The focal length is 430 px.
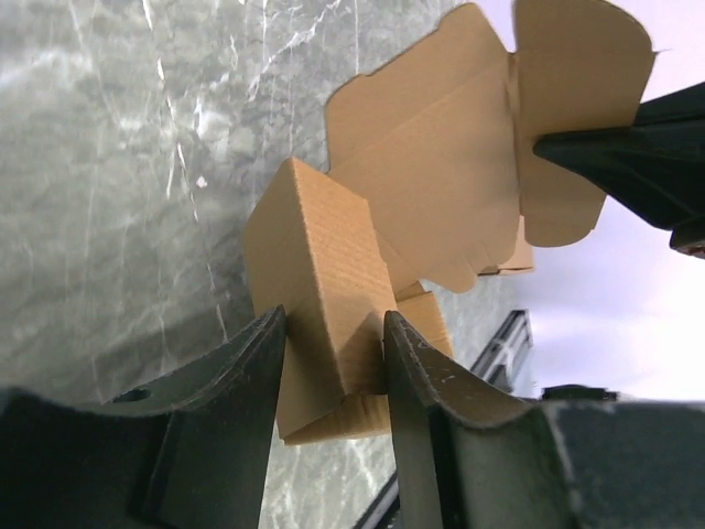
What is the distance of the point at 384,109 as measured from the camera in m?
0.17

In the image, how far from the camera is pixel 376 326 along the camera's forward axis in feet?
0.51

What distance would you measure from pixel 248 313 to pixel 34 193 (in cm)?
11.7

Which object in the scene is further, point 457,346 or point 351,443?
point 457,346

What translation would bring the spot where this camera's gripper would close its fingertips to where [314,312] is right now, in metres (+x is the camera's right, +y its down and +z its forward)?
(-0.006, -0.003, -0.007)

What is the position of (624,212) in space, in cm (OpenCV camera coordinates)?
(42.3, -8.5, 66.1)

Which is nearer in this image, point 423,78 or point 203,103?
point 423,78

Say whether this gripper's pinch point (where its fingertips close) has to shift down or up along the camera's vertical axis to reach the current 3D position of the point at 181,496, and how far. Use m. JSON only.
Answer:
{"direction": "down", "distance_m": 0.017}

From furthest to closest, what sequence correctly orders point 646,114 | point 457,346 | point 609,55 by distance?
point 457,346 > point 646,114 > point 609,55

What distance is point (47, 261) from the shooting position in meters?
0.16

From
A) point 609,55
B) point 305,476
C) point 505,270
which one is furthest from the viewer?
point 505,270

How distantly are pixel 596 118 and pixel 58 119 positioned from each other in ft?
0.75

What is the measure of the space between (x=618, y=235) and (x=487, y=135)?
0.58 m

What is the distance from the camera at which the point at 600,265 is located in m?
0.70

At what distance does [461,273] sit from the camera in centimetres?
34.9

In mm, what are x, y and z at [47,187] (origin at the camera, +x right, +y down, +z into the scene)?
(-118, -31, 165)

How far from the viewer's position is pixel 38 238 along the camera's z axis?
16.1 cm

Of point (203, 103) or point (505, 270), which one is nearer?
point (203, 103)

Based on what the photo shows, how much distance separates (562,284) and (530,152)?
582mm

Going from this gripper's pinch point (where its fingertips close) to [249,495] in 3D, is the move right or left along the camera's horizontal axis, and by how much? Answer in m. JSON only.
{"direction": "left", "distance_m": 0.017}

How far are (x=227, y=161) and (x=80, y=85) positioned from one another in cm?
7.8

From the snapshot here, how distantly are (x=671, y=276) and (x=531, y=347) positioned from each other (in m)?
0.25

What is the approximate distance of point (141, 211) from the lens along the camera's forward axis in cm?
19.7

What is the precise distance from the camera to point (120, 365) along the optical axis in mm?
184

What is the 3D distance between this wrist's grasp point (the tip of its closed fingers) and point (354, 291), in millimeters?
13

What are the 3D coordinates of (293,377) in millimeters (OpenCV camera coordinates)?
(-20, 38, 148)

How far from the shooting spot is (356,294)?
15.5 cm
